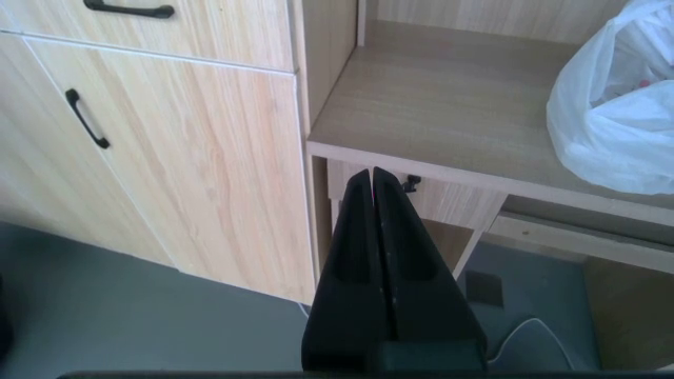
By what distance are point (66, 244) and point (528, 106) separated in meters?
1.298

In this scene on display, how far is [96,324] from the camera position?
0.930 m

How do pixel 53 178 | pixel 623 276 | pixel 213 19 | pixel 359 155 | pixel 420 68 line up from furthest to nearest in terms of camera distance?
pixel 623 276, pixel 53 178, pixel 420 68, pixel 359 155, pixel 213 19

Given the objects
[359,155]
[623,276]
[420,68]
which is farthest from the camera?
[623,276]

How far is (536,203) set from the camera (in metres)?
0.553

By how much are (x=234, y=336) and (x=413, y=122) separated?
2.374 ft

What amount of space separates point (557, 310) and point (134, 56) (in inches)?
48.45

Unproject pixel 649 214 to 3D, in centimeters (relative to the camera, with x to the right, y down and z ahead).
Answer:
(43.0, 2.8, 47.2)

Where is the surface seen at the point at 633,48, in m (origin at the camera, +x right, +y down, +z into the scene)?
(0.498, -0.242, 0.578)

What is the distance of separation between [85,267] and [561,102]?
124.4 cm

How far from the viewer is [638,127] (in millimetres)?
423

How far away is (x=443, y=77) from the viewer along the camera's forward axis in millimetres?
648

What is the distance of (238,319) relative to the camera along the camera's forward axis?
0.941 m

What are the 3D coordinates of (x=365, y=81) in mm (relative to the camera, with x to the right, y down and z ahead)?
(56, -206, 638)

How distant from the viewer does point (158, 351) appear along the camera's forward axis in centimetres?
89.0

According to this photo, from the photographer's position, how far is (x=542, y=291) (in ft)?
3.524

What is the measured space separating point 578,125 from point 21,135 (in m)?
0.980

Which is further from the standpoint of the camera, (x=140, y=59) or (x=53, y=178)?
(x=53, y=178)

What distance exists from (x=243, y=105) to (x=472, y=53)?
0.477 meters

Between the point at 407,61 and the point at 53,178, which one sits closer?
the point at 407,61

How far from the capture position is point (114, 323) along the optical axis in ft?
3.059

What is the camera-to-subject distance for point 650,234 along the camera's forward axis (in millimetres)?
538

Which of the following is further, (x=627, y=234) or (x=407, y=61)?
(x=407, y=61)
